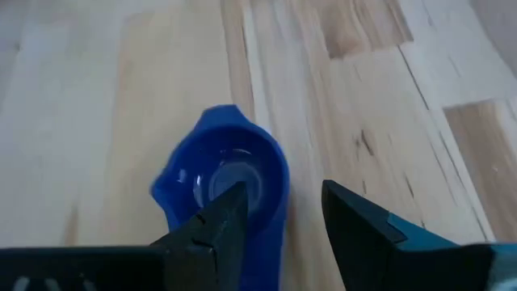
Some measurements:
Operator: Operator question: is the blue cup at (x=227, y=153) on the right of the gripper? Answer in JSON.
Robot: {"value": false}
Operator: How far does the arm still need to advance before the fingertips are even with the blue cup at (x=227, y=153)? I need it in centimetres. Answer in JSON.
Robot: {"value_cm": 2.5}
